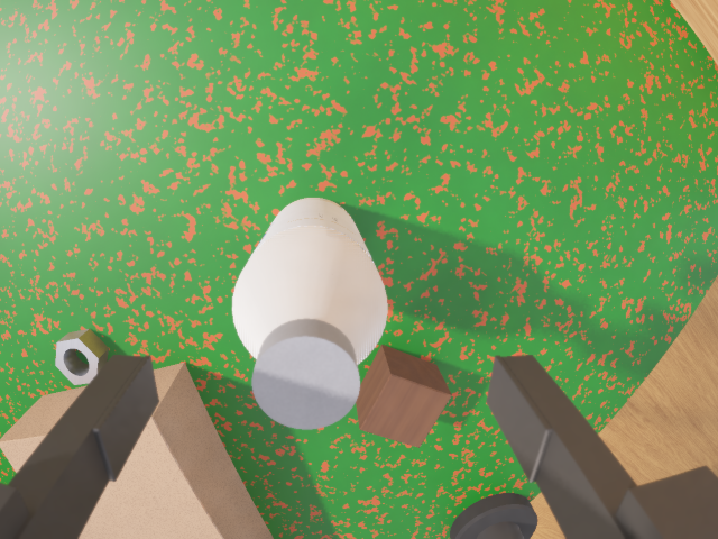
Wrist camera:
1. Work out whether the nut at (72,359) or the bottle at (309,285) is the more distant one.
The nut.
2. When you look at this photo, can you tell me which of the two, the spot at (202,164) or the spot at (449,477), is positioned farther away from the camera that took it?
The spot at (449,477).
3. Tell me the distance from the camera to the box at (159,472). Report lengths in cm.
25.8 cm.
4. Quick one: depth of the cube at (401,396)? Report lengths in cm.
29.0 cm.
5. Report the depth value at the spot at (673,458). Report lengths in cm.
123.9 cm.
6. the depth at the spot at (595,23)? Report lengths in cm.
28.0 cm.
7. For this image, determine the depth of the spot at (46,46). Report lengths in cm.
24.7 cm.
